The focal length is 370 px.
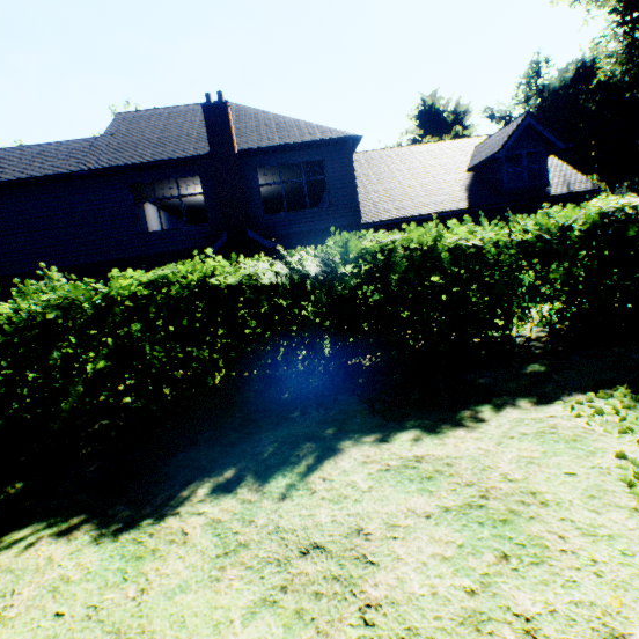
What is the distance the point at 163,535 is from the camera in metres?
3.50

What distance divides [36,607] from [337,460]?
2.61 m

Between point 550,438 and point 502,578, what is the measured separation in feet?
5.89

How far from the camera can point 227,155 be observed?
45.8 feet

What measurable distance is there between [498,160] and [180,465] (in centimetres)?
1716

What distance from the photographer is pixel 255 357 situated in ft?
19.0

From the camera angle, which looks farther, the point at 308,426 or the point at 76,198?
the point at 76,198

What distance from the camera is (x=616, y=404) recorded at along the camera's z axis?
3.94m

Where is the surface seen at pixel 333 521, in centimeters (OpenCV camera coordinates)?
(12, 165, 311)

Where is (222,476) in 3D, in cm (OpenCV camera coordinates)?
(-107, 172, 417)

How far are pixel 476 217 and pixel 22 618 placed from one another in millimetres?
17008

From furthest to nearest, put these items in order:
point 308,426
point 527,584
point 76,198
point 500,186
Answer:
point 500,186, point 76,198, point 308,426, point 527,584

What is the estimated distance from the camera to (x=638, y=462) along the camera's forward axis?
296cm

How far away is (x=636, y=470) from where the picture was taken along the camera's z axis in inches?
111

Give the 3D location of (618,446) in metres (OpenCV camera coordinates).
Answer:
(2.67, 1.12, 3.36)

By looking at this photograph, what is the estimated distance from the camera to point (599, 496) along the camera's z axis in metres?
2.75

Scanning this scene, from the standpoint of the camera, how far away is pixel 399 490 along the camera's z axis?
3.22 m

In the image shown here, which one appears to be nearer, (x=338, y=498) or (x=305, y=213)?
(x=338, y=498)

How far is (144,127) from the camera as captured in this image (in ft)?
55.2

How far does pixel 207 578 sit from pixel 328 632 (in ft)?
3.74

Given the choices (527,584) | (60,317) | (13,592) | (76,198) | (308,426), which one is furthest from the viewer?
(76,198)

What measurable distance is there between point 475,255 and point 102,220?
14270 millimetres
